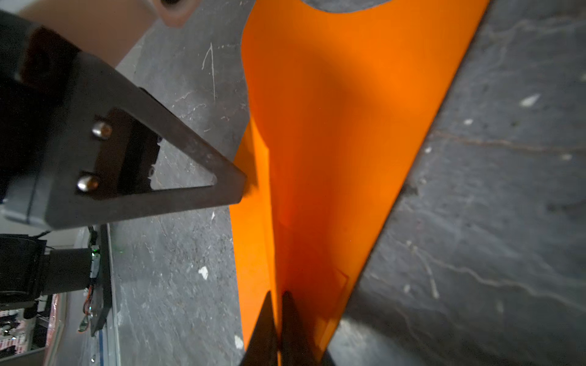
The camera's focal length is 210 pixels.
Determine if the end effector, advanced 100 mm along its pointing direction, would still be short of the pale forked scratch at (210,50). yes
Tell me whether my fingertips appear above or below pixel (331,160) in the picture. below
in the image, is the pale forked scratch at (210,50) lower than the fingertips no
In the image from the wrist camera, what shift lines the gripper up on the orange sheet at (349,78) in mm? right by 32 mm; up by 86 mm
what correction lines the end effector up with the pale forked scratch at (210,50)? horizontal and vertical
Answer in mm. left by 64 mm; up by 106 mm
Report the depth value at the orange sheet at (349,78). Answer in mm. 91 mm
